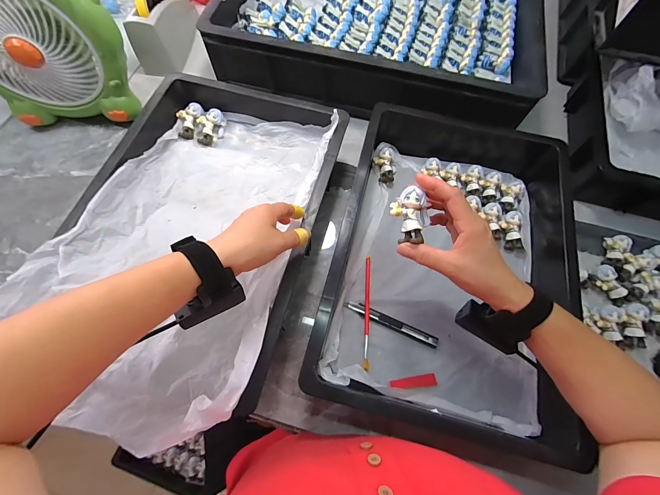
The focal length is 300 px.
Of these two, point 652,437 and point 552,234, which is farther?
point 552,234

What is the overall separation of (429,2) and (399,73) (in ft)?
0.852

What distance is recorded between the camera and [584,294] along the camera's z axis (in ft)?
1.434

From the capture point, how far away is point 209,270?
250mm

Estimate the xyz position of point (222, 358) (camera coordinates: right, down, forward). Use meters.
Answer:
(-0.115, 0.120, 0.322)

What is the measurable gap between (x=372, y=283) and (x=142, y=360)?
303mm

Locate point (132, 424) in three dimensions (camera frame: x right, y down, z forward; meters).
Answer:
(-0.201, 0.181, 0.306)

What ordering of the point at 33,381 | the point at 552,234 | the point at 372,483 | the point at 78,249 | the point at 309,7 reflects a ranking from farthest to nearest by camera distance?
the point at 309,7
the point at 552,234
the point at 78,249
the point at 372,483
the point at 33,381

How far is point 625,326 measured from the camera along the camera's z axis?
0.399m

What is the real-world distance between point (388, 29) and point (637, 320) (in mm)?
620

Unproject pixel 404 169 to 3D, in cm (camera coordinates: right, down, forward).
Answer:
(13.4, -14.1, 54.3)

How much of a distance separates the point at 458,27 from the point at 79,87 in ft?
2.324

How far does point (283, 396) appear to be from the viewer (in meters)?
0.396

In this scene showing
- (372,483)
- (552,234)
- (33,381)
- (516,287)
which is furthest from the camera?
(552,234)

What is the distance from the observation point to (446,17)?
586mm

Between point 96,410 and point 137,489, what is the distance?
95.0 cm

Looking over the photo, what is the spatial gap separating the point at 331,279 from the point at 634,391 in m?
0.298

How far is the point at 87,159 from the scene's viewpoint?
1.763 feet

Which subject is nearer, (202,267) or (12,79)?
(202,267)

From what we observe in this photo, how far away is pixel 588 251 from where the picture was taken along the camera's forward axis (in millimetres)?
464

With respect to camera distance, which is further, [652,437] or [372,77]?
[372,77]

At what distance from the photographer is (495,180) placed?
0.498 meters

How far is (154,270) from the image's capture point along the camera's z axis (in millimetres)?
232
